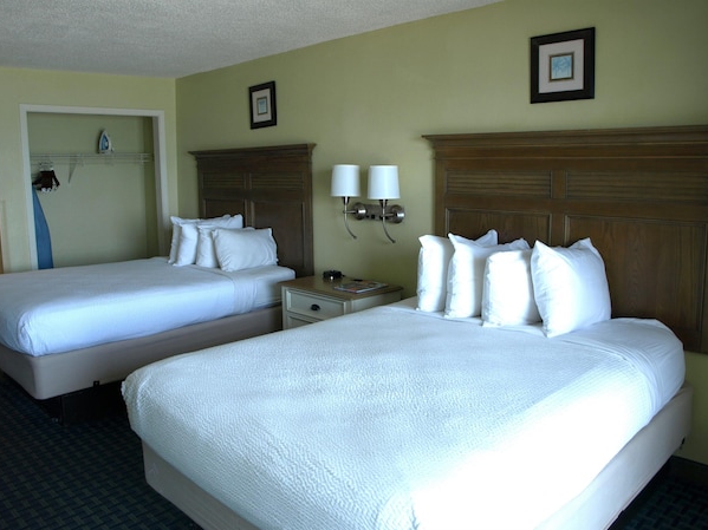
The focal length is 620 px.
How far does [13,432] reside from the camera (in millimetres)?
3317

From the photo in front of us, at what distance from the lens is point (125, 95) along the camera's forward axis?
5311 millimetres

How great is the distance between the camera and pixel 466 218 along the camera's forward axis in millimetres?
3331

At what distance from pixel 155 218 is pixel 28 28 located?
9.36 ft

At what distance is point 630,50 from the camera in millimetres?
2679

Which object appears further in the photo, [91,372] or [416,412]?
[91,372]

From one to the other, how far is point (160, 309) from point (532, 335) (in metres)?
2.19

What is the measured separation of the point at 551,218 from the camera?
2.97 meters

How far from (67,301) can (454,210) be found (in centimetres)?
217

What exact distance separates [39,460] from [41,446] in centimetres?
17

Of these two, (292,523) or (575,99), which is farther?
(575,99)

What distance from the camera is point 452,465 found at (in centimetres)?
148

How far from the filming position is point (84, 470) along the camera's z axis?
290 cm

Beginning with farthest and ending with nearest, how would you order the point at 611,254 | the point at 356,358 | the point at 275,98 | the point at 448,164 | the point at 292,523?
the point at 275,98 > the point at 448,164 > the point at 611,254 > the point at 356,358 > the point at 292,523

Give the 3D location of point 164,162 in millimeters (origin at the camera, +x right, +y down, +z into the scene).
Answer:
(-1691, -920, 5557)

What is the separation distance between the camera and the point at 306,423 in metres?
1.74

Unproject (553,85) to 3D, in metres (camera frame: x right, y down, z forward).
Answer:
(0.94, -0.85, 2.94)

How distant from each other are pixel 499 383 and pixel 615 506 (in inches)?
22.1

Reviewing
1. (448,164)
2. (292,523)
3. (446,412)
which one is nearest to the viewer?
(292,523)

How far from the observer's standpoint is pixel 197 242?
15.1 ft

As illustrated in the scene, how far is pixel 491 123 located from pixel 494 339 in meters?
1.25

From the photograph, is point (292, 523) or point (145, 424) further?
point (145, 424)

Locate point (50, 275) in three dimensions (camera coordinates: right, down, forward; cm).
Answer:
(-205, 7, 420)
